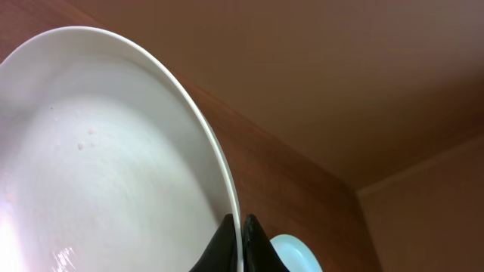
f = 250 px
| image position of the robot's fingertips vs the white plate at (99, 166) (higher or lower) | lower |
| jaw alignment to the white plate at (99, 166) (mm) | 75 to the left, 2 up |
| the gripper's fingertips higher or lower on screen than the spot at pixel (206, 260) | higher |
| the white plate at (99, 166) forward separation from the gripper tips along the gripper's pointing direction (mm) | 39 |
